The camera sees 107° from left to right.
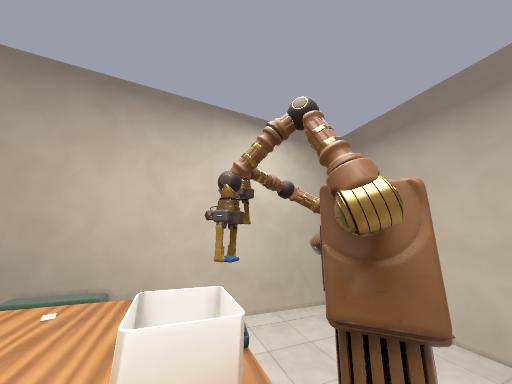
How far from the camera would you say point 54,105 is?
193.9cm

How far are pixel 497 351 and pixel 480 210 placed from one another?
3.821 feet

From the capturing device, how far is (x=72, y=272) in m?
1.76

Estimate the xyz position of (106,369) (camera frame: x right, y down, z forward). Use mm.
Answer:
(-276, 328, 353)

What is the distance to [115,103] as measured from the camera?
216.5 centimetres

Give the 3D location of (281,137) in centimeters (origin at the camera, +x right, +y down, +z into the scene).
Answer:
(7.5, -16.1, 56.5)

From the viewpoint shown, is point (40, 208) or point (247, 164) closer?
point (247, 164)

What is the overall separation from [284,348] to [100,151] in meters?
2.64

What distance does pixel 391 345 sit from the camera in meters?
0.42

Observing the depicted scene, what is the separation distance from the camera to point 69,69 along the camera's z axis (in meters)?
2.05

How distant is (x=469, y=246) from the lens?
179.4cm

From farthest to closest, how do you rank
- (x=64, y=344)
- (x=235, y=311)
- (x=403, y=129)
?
(x=403, y=129)
(x=64, y=344)
(x=235, y=311)

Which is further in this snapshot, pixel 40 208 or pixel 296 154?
pixel 296 154

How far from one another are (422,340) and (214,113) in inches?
109.92

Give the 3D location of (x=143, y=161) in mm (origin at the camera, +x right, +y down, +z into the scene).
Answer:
(-1279, -347, 2170)

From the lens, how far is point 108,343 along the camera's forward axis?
1.422 feet

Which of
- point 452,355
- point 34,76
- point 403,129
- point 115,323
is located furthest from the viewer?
point 403,129

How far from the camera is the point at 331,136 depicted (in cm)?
46.4

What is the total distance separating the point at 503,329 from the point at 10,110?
4.74 metres

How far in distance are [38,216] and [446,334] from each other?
107.21 inches

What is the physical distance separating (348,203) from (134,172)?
2330mm

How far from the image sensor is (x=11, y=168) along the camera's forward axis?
1728 mm
